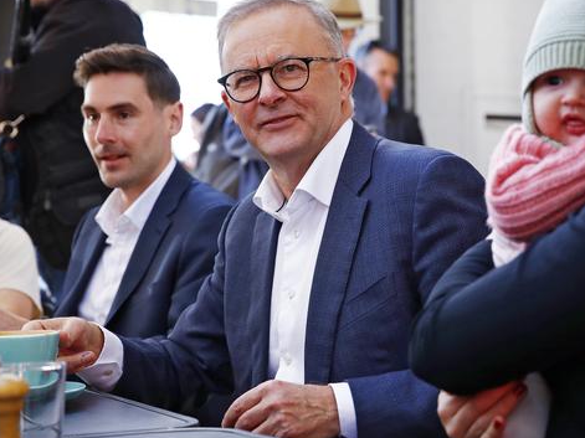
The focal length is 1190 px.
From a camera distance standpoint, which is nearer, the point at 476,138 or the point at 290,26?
the point at 290,26

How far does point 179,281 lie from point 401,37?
4.54 meters

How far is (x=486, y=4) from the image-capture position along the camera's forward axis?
678 centimetres

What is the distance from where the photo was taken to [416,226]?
2.07m

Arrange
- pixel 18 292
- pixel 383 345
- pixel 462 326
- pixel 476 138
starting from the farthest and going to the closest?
pixel 476 138, pixel 18 292, pixel 383 345, pixel 462 326

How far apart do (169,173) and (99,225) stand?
239 mm

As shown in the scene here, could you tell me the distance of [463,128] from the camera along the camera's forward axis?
6.90 m

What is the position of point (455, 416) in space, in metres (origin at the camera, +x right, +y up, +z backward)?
(0.21, -0.26, -1.56)

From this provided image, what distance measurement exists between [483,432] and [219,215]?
1431 mm

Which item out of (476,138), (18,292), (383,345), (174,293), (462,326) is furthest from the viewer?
(476,138)

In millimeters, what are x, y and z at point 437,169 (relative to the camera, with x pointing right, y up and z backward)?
(257, 88, -2105)

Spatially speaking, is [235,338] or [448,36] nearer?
[235,338]

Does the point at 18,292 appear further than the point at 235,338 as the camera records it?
Yes

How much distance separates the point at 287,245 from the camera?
7.43ft

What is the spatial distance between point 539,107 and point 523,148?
3.9 inches

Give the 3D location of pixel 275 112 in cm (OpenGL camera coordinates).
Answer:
(-3, 21, -232)

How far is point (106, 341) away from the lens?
7.42ft

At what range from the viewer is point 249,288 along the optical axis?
2317 mm

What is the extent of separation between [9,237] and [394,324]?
164 centimetres

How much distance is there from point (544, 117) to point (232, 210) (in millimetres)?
1043

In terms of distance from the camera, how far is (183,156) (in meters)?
6.57

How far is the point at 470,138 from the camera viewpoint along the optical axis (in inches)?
272

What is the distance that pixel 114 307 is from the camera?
9.26ft
